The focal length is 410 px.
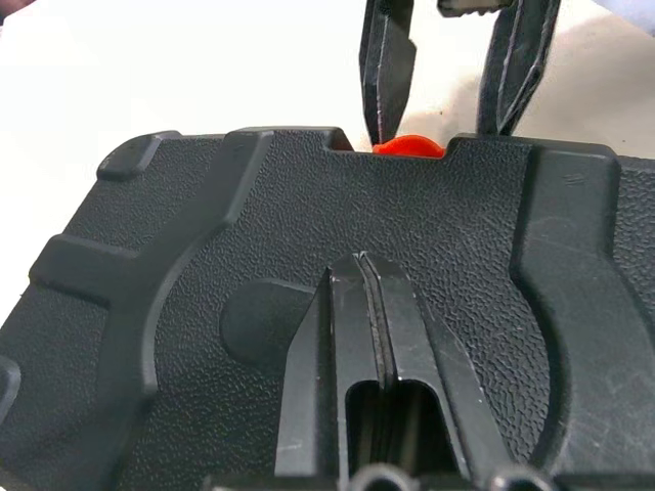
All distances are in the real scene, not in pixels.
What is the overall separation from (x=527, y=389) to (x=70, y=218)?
210 millimetres

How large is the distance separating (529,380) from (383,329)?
6.2cm

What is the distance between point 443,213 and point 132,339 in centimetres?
11.6

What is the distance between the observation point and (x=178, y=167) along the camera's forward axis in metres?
0.183

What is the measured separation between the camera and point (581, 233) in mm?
116

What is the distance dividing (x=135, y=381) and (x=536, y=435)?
0.122 meters

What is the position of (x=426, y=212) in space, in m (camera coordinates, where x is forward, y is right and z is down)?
(0.134, 0.033, -0.012)

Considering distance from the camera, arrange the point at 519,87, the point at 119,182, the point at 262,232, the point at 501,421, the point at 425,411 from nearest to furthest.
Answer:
the point at 425,411 → the point at 501,421 → the point at 519,87 → the point at 262,232 → the point at 119,182

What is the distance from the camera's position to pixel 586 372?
10.1 cm

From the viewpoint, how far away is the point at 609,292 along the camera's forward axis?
0.107m

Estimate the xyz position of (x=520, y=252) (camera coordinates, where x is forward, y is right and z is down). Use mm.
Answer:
(120, 58, 1)

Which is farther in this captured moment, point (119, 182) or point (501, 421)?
point (119, 182)

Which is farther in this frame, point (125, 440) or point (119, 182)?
point (119, 182)

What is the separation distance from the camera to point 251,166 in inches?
6.55

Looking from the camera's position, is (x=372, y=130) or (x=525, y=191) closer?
(x=525, y=191)

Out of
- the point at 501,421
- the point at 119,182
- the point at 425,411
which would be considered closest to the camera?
the point at 425,411

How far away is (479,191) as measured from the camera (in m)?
0.132

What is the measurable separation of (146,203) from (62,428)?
0.092 m

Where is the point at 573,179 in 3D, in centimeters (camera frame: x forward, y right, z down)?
(12.5, 7.7, -2.1)

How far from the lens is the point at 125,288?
15.5cm

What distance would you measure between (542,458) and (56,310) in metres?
0.177

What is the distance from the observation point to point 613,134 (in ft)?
0.484

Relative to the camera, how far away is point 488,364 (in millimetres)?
109
